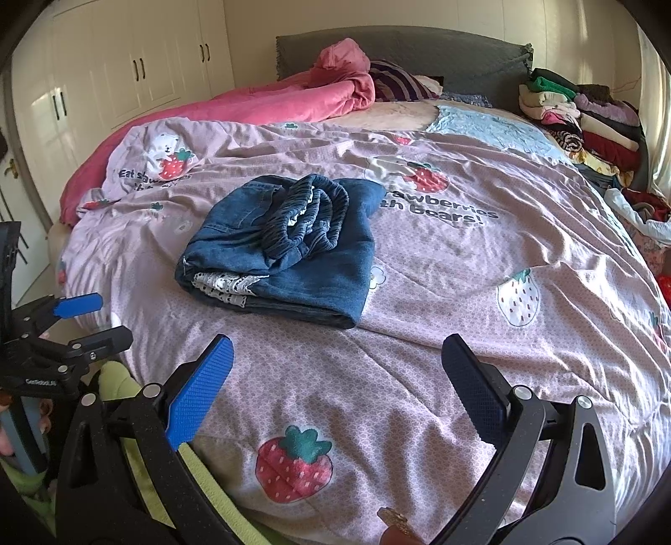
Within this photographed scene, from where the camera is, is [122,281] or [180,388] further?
[122,281]

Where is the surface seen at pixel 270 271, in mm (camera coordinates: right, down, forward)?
(-57, 4, 228)

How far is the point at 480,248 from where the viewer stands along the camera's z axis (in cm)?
26.6

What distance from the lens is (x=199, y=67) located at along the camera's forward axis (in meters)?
1.714

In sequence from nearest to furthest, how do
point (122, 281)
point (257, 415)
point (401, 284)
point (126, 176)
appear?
1. point (257, 415)
2. point (401, 284)
3. point (122, 281)
4. point (126, 176)

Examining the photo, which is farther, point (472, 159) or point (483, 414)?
point (472, 159)

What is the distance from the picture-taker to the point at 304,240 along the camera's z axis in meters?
0.240

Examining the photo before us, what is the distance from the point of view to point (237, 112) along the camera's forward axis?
65.4 cm

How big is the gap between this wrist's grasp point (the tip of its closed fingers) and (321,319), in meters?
0.069

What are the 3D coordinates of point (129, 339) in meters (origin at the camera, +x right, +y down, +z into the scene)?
(-0.146, 0.051, 0.136)

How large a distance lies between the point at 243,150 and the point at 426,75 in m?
1.707

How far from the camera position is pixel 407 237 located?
28.2 cm

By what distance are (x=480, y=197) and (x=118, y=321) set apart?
53.9 cm

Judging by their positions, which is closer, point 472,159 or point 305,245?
point 305,245

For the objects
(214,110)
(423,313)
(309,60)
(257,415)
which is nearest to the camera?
(257,415)

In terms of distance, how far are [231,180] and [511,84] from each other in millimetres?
2029

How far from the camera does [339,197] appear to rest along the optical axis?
0.275 m

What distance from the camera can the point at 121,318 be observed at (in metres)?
0.238

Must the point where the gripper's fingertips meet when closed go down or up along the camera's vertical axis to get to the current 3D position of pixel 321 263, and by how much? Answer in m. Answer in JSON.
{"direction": "up", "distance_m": 0.040}

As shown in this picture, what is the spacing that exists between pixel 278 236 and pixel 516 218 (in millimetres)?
328

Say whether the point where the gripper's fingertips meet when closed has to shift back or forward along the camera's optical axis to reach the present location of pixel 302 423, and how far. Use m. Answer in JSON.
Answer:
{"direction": "forward", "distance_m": 0.028}

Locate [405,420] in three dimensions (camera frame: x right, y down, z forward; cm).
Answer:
(4.7, 10.2, 14.5)

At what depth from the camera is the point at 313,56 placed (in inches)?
64.04

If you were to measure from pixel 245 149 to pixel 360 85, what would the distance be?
0.749m

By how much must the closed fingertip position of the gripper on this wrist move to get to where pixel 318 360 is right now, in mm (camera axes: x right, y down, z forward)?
(-14, 35, 61)

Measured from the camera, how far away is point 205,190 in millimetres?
411

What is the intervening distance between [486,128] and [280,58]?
6.423 ft
